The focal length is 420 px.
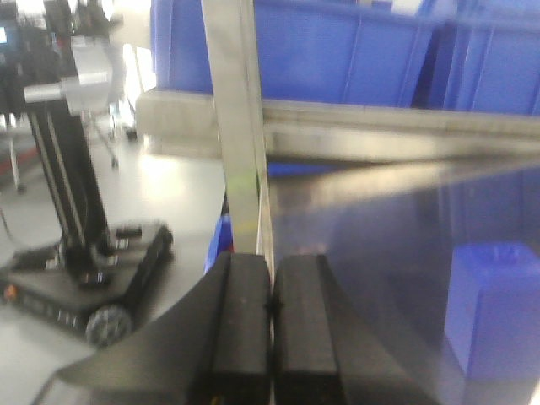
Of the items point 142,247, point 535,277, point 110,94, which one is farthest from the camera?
point 142,247

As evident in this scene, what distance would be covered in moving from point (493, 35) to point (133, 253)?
135.9cm

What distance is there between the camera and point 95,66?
3.929 ft

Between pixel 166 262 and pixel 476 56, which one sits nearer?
pixel 476 56

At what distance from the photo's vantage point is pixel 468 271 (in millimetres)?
247

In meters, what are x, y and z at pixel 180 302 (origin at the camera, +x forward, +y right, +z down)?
(0.091, -0.017, 0.026)

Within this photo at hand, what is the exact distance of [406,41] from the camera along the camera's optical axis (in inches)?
26.25

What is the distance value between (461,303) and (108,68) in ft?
3.844

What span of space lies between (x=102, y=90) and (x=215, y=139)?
2.444 feet

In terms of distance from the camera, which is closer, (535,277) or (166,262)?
(535,277)

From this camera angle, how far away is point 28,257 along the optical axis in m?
1.592

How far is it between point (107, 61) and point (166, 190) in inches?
51.48

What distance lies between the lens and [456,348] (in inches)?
10.61

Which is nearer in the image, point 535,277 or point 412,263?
point 535,277

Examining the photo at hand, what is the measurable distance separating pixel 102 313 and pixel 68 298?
5.68 inches

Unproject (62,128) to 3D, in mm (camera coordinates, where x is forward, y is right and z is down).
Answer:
(1290, -598, -169)

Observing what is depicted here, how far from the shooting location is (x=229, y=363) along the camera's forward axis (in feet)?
0.241

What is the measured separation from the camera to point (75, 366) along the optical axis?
0.208 feet

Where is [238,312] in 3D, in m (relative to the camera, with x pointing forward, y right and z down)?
(0.088, -0.004, 0.027)

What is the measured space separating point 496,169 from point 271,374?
595 millimetres

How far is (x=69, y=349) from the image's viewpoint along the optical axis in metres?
1.322

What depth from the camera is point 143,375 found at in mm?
61

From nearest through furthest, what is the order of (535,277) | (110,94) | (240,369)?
(240,369) → (535,277) → (110,94)
